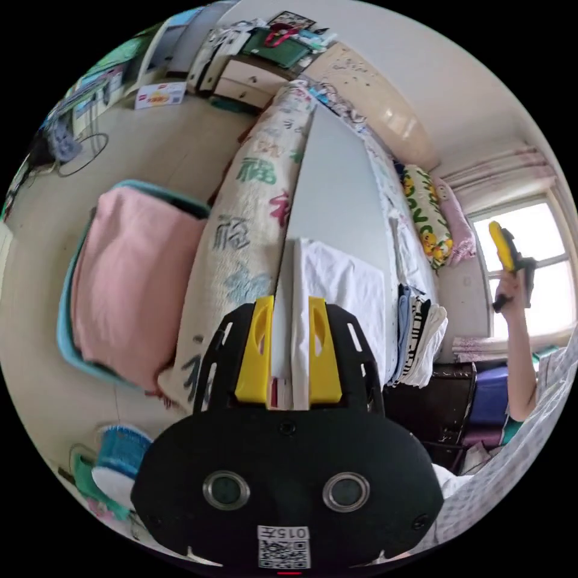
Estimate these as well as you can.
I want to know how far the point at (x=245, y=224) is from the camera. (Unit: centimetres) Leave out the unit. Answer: 33.8
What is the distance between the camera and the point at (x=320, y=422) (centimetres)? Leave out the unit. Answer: 4.7
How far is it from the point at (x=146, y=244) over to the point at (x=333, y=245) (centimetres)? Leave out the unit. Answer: 49.1
